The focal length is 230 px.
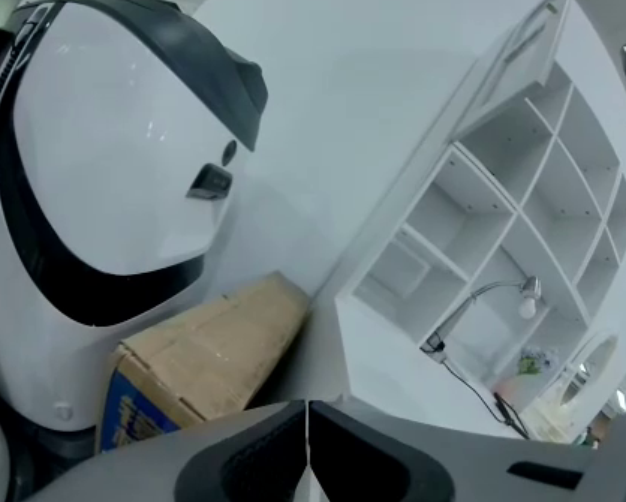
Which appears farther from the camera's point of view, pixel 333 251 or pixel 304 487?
pixel 333 251

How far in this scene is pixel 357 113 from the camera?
2.470ft

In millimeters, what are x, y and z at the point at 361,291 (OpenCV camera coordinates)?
(171, 139, 771)

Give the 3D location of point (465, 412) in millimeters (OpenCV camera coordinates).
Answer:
(341, 339, 365)

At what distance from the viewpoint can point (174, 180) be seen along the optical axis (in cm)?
31.1

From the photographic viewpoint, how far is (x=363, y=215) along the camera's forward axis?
0.784m

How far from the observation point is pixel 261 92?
0.419m

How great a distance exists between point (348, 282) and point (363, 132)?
53.3 cm

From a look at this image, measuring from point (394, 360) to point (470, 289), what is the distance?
61.5 centimetres

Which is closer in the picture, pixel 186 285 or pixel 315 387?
pixel 315 387

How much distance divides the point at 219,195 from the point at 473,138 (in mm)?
872

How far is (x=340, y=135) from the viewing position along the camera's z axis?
764 mm

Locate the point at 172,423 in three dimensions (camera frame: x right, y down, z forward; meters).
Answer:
(-0.144, 0.172, 0.166)

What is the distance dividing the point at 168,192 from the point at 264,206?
49.5 cm

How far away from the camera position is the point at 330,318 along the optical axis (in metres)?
0.482

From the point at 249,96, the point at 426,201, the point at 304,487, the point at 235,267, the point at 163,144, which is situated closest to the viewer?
the point at 304,487

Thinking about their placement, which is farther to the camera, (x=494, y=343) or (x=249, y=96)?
(x=494, y=343)

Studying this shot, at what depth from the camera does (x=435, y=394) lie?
0.365 meters

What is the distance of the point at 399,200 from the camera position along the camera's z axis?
0.603 meters

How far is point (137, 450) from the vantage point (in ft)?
0.148

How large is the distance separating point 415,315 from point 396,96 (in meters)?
0.768

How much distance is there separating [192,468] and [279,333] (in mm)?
384

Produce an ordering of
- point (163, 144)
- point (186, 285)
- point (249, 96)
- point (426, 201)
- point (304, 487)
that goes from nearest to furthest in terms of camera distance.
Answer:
point (304, 487)
point (163, 144)
point (249, 96)
point (186, 285)
point (426, 201)
